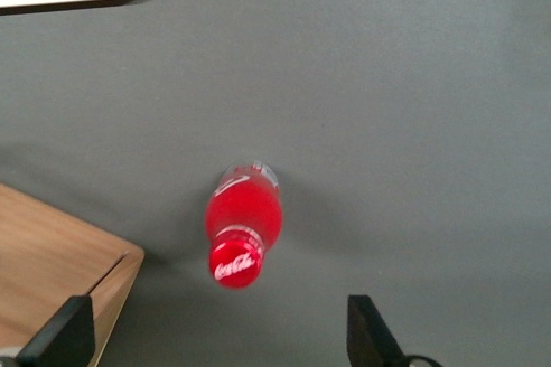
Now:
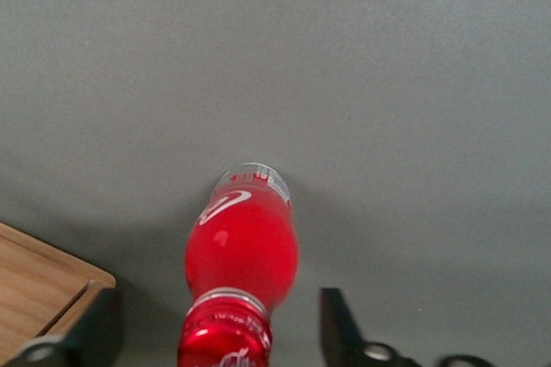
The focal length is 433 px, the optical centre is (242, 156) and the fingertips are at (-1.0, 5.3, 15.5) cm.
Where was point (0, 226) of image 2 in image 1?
[55, 210]
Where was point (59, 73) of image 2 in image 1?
[102, 92]
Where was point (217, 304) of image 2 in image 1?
[231, 231]
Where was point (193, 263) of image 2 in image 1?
[211, 218]
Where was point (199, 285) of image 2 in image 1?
[218, 227]
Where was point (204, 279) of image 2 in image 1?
[221, 222]
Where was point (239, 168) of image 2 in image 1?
[239, 163]
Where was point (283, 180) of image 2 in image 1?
[274, 172]
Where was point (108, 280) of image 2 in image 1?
[138, 251]
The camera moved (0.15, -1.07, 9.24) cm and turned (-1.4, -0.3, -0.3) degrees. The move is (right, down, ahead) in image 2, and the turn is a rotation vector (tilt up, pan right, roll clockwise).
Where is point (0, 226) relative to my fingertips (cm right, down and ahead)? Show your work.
Match in image 1: (55, 210)
Lens distortion: small
Without the rotation = (55, 210) rotated by (1.4, 0.3, 0.3) degrees = (58, 198)
Parallax in x = 58 - 0 = 58 px
Pixels from centre = 58 - 242 = -184 px
Depth = (focal length * move right - pixels from centre * move ahead) / parallax = (433 * 0.15 - (-184) * 9.24) / 58 = (64.95 - (-1700.16)) / 58 = 1765.11 / 58 = 30.4 cm
Right of the camera ~ -17.2 cm
Down from the camera ~ 5.0 cm
From the fingertips = (right, down, depth) - fingertips = (-17.2, 5.0, 30.4) - (-1.0, 5.3, 15.5) = (-16.2, -0.3, 14.9) cm
Between the fingers? no
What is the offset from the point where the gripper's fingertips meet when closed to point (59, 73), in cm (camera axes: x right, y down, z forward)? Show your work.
Match in image 1: (102, 92)
Lens distortion: small
Without the rotation = (102, 92) rotated by (1.4, 0.3, 0.3) degrees = (104, 81)
Parallax in x = 104 - 59 = 45 px
Pixels from centre = 104 - 242 = -138 px
Depth = (focal length * move right - pixels from centre * move ahead) / parallax = (433 * 0.15 - (-138) * 9.24) / 45 = (64.95 - (-1275.12)) / 45 = 1340.07 / 45 = 29.8 cm
Right of the camera = (x - centre x) * depth / focal length = (59 - 242) * 29.8 / 433 = -12.6 cm
Down from the camera = (y - centre y) * depth / focal length = (73 - 156) * 29.8 / 433 = -5.7 cm
From the fingertips = (right, down, depth) - fingertips = (-12.6, -5.7, 29.8) - (-1.0, 5.3, 15.5) = (-11.6, -11.0, 14.3) cm
Between the fingers? no
